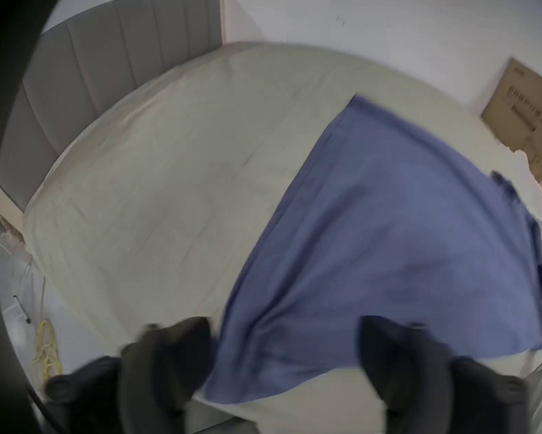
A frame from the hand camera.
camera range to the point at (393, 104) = 36.6cm.
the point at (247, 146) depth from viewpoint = 24.7cm.
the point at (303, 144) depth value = 25.2cm.
